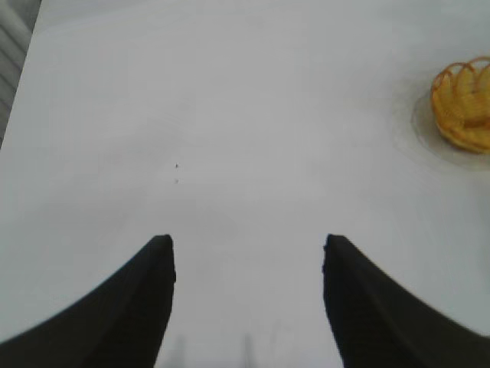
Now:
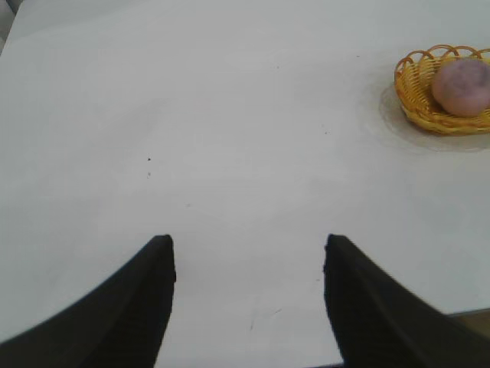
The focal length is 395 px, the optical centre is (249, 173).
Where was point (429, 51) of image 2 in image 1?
[470, 63]
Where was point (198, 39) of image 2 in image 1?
[228, 32]
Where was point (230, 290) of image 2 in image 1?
[252, 303]
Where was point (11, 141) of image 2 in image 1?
[44, 137]
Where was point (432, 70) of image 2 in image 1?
[471, 83]
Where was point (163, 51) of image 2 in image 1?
[192, 45]
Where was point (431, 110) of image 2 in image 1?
[466, 126]
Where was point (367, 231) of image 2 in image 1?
[389, 253]
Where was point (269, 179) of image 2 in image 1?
[294, 191]
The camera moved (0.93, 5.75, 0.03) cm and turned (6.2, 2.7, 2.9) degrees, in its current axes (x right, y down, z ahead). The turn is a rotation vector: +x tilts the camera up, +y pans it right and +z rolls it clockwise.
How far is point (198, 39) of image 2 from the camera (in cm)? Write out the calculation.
Match in image 1: (228, 32)
Lens distortion: small
With the camera's turn undone = (228, 32) rotated by (-6.2, -2.7, -2.9) degrees = (204, 80)
Shift in y = 80 − 39 = 41 px
Pixels from centre = 80 − 173 = -93 px
Depth = (focal length × move down − pixels from centre × move ahead) / shift = (395 × 5.75 − (-93) × 0.03) / 41 = (2271.25 − (-2.79)) / 41 = 2274.04 / 41 = 55.5 cm
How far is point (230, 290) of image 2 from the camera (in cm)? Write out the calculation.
Match in image 1: (252, 303)
Lens distortion: small
With the camera's turn undone = (252, 303) rotated by (-6.2, -2.7, -2.9) degrees = (241, 353)
Shift in y = 353 − 290 = 63 px
Pixels from centre = 353 − 173 = 180 px
Depth = (focal length × move down − pixels from centre × move ahead) / shift = (395 × 5.75 − 180 × 0.03) / 63 = (2271.25 − 5.4) / 63 = 2265.85 / 63 = 36.0 cm
